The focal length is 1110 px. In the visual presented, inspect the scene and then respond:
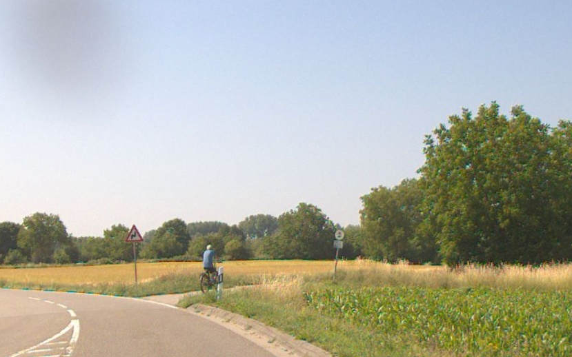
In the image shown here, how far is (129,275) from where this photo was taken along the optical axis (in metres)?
48.5

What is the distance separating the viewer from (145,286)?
45209mm

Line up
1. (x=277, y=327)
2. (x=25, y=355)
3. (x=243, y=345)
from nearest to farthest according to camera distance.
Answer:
(x=25, y=355) → (x=243, y=345) → (x=277, y=327)

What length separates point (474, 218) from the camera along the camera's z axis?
231 feet

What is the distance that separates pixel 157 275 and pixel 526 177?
27198 millimetres

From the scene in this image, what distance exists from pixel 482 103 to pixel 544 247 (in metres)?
9.95

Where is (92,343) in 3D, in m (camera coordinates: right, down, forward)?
(-3.34, 2.70, 18.99)

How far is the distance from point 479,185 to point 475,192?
3.98 ft

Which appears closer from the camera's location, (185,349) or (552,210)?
(185,349)

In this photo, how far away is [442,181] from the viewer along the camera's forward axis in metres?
72.6

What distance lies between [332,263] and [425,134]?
25949 millimetres

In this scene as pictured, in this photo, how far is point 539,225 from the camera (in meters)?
69.1

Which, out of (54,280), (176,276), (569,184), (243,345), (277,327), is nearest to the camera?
(243,345)

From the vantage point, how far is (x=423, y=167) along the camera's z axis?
75.1 metres

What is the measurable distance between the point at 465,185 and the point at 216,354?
174 feet

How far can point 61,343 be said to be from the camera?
19.2m

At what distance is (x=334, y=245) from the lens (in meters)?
49.0

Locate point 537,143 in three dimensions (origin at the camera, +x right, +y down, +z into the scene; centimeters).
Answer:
(1547, -207, 6917)

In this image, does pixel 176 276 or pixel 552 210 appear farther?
pixel 552 210

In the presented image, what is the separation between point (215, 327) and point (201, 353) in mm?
5826

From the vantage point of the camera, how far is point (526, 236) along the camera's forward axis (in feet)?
227

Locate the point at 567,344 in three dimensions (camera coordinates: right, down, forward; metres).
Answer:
(4.12, 2.32, 16.26)
